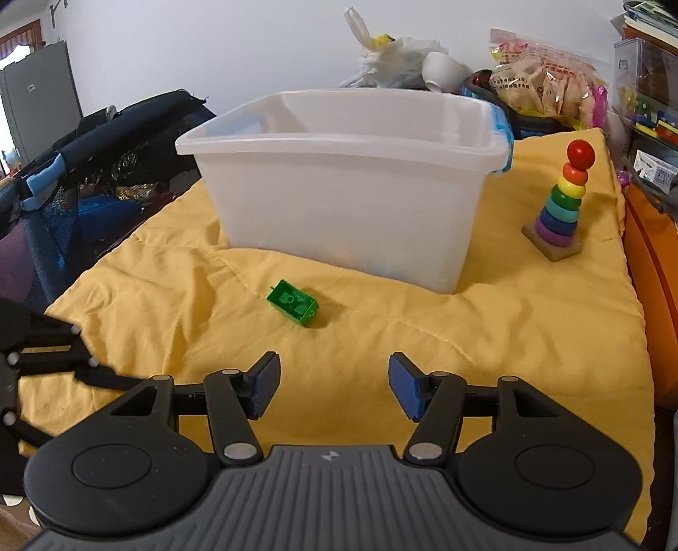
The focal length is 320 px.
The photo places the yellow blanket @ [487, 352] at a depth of 0.21 metres.
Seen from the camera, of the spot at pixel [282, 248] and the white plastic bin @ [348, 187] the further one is the spot at pixel [282, 248].
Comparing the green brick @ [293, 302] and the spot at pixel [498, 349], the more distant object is the green brick @ [293, 302].
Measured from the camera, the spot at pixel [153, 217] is 0.39 metres away.
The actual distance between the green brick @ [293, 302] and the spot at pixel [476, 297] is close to 0.15 metres.
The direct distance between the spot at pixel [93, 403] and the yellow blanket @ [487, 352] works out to 0.31 metres.
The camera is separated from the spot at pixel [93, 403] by 0.19 metres.
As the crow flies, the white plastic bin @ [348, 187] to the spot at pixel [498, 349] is 0.16 metres.
